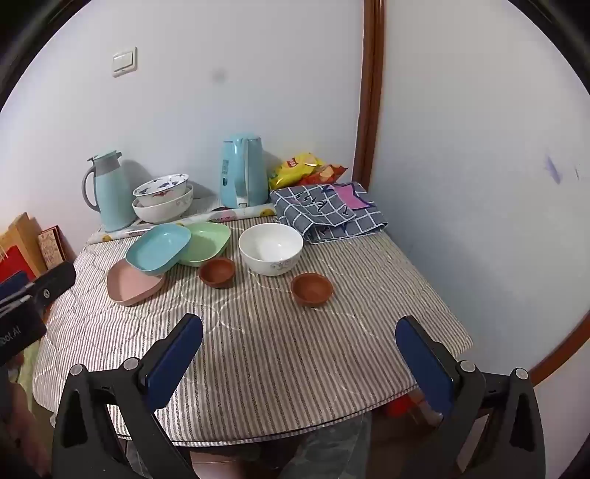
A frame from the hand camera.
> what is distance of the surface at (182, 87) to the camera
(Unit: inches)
18.9in, roughly.
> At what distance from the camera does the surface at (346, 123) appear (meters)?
The camera is 0.704m from the surface at (346, 123).
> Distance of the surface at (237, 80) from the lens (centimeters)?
52.3cm from the camera.
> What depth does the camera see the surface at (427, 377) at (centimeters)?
Maybe 7.1cm.
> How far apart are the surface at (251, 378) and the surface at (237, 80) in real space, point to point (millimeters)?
Straight line: 745mm.
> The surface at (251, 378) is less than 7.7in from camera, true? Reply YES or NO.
NO.
